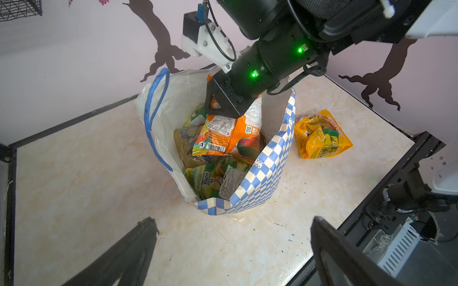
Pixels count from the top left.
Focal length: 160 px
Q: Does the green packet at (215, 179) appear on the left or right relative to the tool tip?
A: Easy: left.
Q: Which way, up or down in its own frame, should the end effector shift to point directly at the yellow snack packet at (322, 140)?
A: The gripper should go down.
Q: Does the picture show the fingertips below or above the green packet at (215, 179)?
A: In the picture, the fingertips are below the green packet at (215, 179).
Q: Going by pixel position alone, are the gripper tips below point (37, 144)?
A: Yes.
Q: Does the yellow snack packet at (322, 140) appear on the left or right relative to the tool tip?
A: Easy: right.
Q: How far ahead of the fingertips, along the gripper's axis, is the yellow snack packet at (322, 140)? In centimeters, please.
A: Still 33.3 centimeters.
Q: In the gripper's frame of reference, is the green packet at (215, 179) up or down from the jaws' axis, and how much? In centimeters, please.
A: You'd move 16.0 centimeters down.
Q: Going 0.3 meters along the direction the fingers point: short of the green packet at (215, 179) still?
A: no
